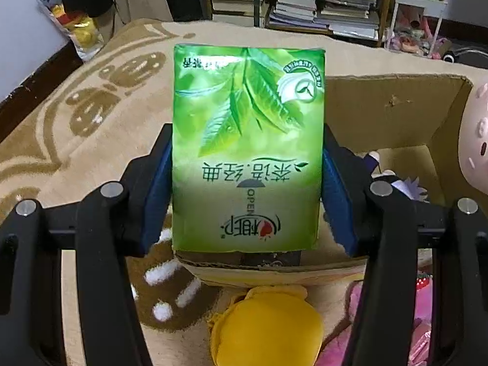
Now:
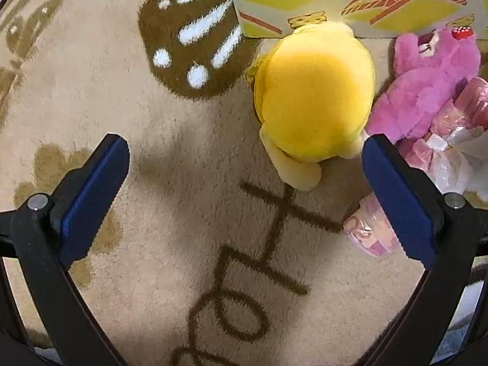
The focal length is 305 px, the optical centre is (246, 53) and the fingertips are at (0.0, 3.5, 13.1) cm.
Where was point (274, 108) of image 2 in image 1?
[226, 362]
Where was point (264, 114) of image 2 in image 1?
[218, 362]
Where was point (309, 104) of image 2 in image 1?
[259, 359]
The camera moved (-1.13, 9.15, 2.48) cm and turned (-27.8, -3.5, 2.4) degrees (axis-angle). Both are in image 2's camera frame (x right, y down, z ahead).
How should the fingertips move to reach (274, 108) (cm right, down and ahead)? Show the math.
Match in image 1: (226, 362)
Lens distortion: too large to triangulate
Depth by eye ≈ 18.4 cm
Right of the camera = (x - centre x) * depth / focal length = (274 - 246) * 18.4 / 305 = 1.7 cm
Down from the camera = (y - centre y) * depth / focal length = (108 - 53) * 18.4 / 305 = 3.3 cm
Offset = (right, down, depth) - fingertips = (1.7, 3.3, 18.4) - (0.0, 3.5, 13.1) = (1.7, -0.2, 5.3) cm
If I closed now, would that point be between the fingertips? no
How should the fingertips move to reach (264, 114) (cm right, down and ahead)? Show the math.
Match in image 1: (218, 362)
Lens distortion: too large to triangulate
Depth by eye ≈ 18.5 cm
Right of the camera = (x - centre x) * depth / focal length = (264 - 246) * 18.5 / 305 = 1.1 cm
Down from the camera = (y - centre y) * depth / focal length = (114 - 53) * 18.5 / 305 = 3.7 cm
Offset = (right, down, depth) - fingertips = (1.1, 3.7, 18.5) - (0.0, 3.5, 13.1) = (1.1, 0.2, 5.4) cm
If I closed now, would that point be between the fingertips? no
